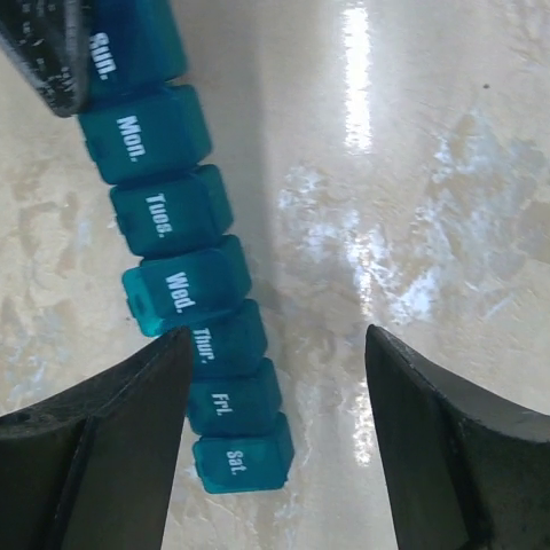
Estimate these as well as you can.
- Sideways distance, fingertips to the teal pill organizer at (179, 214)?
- left 3.6 cm
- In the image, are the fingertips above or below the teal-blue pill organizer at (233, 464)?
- above
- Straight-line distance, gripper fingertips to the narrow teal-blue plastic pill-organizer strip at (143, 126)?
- 8.5 cm
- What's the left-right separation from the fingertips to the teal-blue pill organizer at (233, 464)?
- left 2.0 cm
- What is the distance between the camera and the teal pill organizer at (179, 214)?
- 16.6 cm
